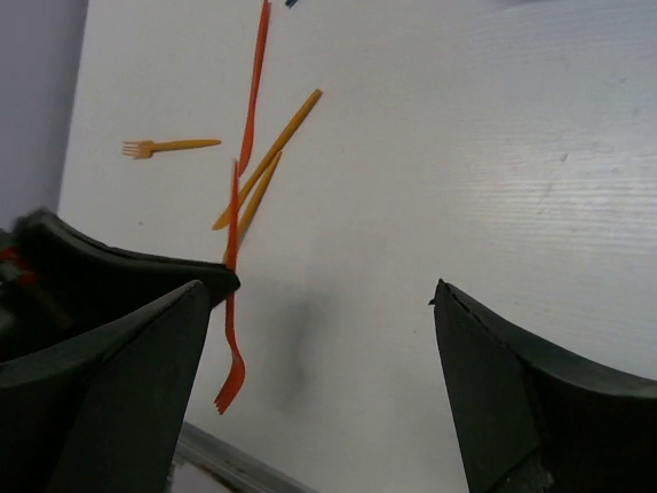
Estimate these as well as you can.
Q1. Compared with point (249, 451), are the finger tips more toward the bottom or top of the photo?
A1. top

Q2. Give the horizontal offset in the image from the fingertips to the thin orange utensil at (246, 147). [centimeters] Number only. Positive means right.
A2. -9.4

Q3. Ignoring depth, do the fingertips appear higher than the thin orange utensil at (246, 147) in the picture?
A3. no

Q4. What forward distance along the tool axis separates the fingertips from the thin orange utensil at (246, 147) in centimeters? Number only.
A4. 29.3

